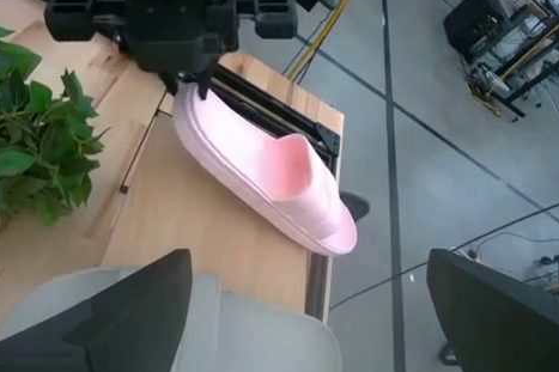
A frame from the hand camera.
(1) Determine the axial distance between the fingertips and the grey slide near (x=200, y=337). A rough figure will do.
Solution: ~4 inches
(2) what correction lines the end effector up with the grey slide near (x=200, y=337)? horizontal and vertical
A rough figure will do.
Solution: 2 inches left, 5 inches down
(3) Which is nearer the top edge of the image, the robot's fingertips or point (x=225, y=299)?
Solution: the robot's fingertips
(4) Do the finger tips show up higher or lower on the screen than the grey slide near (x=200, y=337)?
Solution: higher
